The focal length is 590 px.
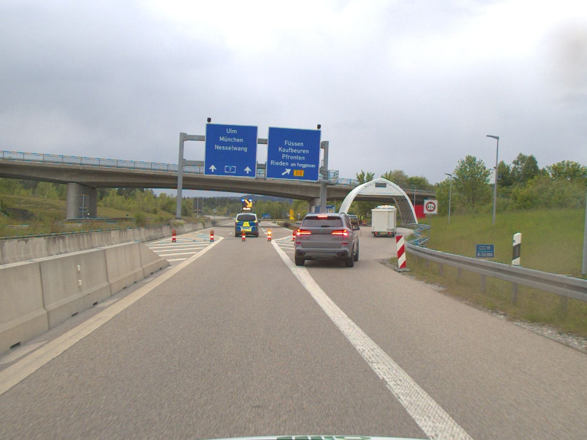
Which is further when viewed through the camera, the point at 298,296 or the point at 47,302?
the point at 298,296

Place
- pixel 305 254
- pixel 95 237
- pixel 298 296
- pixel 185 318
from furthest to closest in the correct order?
pixel 95 237
pixel 305 254
pixel 298 296
pixel 185 318

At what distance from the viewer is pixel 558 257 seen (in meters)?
20.0

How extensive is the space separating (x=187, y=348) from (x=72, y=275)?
318 centimetres

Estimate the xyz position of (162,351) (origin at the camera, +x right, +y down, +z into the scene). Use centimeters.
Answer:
(-151, 144, 681)

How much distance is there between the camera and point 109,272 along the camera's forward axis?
11523 mm

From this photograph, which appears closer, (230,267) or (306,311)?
(306,311)

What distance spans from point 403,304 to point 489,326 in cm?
244

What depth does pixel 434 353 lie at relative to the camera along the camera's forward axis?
6.98 m

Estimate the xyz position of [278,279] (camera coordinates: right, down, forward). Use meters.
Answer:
(-0.39, 1.48, 15.46)

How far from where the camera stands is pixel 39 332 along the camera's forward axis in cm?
753

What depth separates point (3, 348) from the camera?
21.2 ft

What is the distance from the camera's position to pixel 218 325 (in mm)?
8582

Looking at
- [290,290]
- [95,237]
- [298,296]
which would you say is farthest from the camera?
[95,237]

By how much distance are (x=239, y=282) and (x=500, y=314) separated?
6550 mm

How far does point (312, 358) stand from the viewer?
21.9 ft

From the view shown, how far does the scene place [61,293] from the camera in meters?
8.65

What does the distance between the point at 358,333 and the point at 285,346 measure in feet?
4.33

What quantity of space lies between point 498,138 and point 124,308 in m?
34.0

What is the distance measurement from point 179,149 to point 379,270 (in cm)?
4499

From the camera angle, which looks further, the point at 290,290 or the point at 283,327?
the point at 290,290

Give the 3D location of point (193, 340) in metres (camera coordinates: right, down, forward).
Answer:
(-1.27, 1.46, 7.52)

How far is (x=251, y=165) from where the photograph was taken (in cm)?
5989
